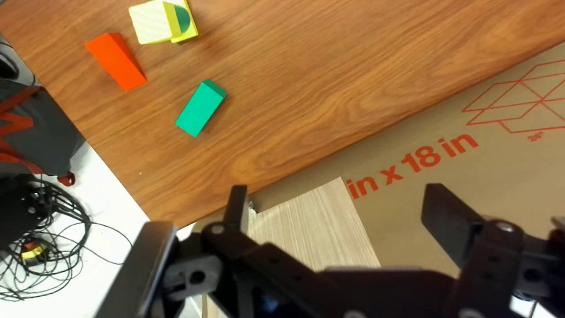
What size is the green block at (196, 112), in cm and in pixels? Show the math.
Real size ≈ 6.4 cm
Edges: (184, 130), (216, 84)
Apparent size = √((216 - 184)² + (130 - 84)²) = 56 px
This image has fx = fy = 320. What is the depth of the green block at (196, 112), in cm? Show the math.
Distance from the camera = focal length · real size / apparent size = 320 · 6.4 / 56 = 36.6 cm
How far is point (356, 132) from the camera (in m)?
0.394
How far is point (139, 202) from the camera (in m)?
0.440
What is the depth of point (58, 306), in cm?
149.0
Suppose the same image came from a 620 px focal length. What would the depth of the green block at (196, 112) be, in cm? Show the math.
Distance from the camera = focal length · real size / apparent size = 620 · 6.4 / 56 = 70.9 cm
